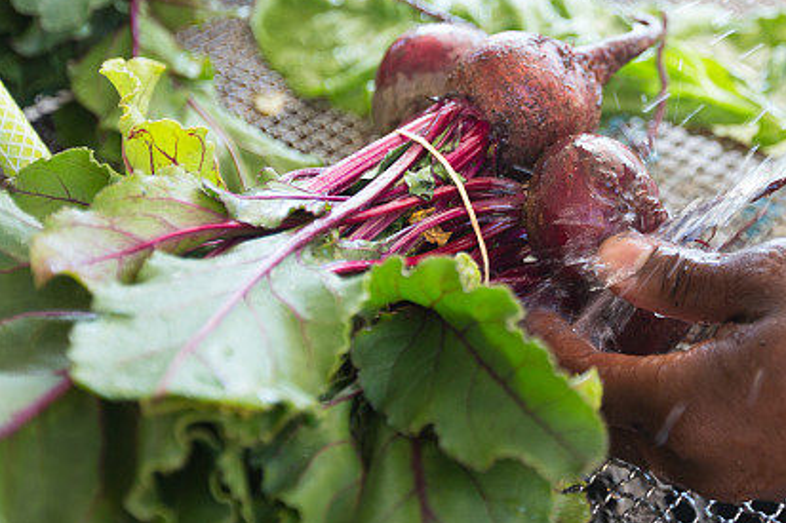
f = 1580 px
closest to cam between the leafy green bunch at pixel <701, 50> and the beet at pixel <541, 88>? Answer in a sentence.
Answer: Between the leafy green bunch at pixel <701, 50> and the beet at pixel <541, 88>, the one that comes first in depth is the beet.
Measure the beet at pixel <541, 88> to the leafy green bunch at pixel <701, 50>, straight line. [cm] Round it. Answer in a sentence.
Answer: The direct distance between the beet at pixel <541, 88> and the leafy green bunch at pixel <701, 50> works out to 15 centimeters.
